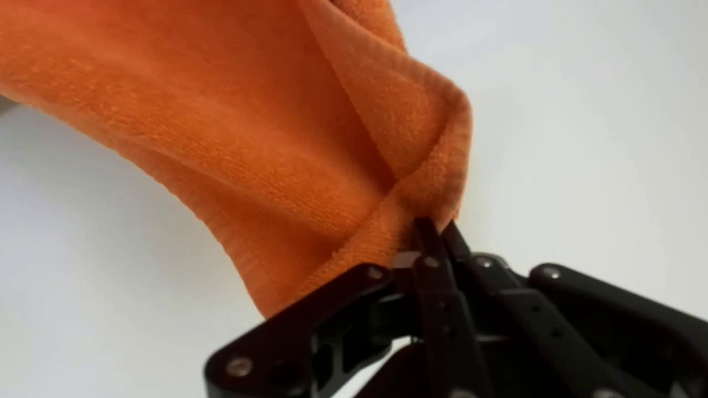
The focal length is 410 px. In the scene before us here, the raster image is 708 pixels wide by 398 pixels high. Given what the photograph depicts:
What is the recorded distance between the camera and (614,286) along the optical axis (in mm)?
114

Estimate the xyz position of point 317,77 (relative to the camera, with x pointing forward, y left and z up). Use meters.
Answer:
(0.199, 0.020, 0.060)

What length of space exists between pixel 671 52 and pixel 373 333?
0.516m

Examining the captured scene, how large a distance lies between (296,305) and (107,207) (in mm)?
454

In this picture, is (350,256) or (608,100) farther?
(608,100)

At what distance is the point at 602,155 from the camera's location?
0.442m

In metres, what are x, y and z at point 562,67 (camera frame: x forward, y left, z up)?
(0.464, -0.233, 0.151)

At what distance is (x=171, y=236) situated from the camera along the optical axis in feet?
1.478

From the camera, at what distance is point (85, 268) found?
0.453 metres

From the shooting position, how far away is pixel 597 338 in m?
0.109

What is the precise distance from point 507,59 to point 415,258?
0.413 meters

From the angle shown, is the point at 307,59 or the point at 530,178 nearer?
the point at 307,59

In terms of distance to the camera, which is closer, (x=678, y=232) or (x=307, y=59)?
(x=307, y=59)

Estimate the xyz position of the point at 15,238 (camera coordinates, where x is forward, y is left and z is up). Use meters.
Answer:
(0.468, 0.394, -0.044)

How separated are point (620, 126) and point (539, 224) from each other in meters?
0.140

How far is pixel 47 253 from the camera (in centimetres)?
46.0

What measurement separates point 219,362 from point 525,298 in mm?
73

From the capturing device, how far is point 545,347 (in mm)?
83

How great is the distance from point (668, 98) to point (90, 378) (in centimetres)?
68.6

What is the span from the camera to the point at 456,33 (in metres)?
0.479

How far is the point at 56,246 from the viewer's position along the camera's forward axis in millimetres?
462
